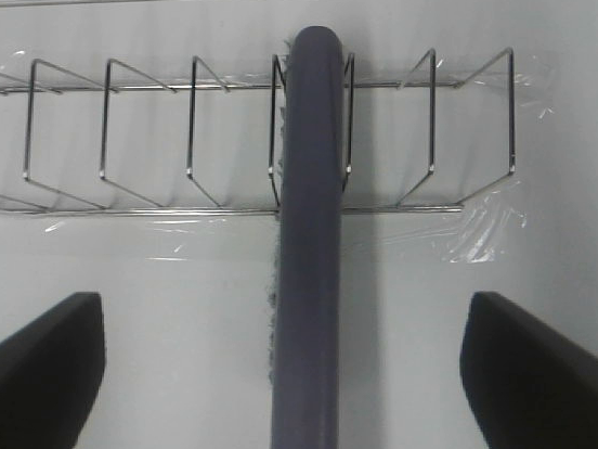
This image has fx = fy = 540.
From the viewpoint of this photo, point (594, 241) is 34.2 cm away.
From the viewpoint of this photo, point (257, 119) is 34.7 cm away.
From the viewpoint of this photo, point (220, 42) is 34.8 cm away.
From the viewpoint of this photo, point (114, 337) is 34.6 cm away.
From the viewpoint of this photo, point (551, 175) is 34.4 cm away.
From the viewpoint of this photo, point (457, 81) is 34.5 cm away.
